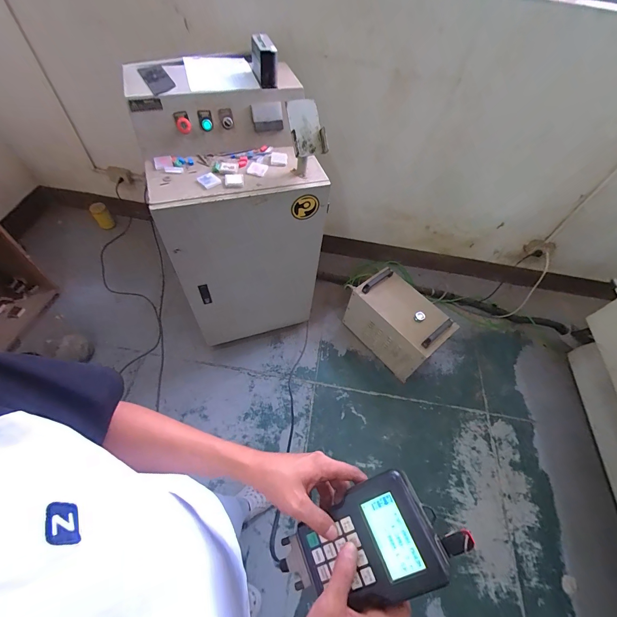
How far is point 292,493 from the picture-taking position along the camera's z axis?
1.140 feet

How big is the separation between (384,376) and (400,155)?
120.3cm

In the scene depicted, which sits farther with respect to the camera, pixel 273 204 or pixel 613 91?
pixel 613 91

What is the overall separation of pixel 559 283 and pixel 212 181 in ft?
7.366

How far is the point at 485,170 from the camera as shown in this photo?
1.586 meters

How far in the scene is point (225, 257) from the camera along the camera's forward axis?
1094 mm

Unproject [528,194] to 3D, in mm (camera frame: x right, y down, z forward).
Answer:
(1149, -595, 1593)

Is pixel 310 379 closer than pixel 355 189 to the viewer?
Yes

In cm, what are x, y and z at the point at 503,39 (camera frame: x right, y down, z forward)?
(71.4, -98.3, 111.7)

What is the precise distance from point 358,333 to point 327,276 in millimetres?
415

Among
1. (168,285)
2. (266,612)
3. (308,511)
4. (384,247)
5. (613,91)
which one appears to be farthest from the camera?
(384,247)

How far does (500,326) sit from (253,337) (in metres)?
1.510

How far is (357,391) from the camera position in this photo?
158.1 cm

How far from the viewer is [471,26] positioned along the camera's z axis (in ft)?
3.718

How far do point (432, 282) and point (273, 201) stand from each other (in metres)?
1.406

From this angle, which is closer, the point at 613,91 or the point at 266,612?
the point at 266,612

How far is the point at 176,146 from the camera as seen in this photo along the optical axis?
97.7 centimetres

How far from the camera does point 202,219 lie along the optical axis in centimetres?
93.6

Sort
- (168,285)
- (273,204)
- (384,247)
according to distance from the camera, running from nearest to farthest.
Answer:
1. (273,204)
2. (168,285)
3. (384,247)

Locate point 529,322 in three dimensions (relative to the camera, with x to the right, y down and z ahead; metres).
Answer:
(1.339, 0.085, 1.848)

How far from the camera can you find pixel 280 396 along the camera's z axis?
5.035 ft

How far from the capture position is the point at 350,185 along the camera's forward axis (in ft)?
6.007

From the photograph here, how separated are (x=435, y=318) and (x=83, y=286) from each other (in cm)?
195.3
